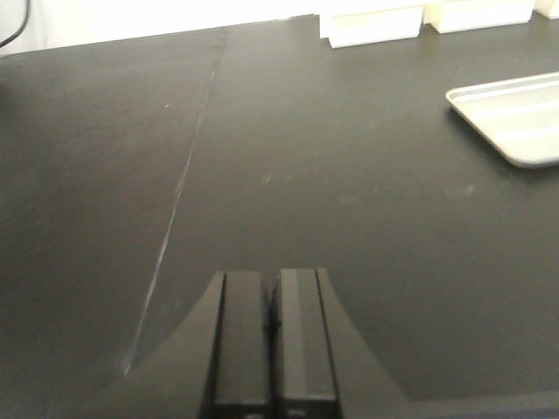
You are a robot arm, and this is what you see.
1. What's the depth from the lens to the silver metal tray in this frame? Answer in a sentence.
Measured from the camera, the silver metal tray is 41.2 centimeters away.
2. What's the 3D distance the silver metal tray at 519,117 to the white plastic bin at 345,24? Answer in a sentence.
The silver metal tray at 519,117 and the white plastic bin at 345,24 are 30.0 centimeters apart.
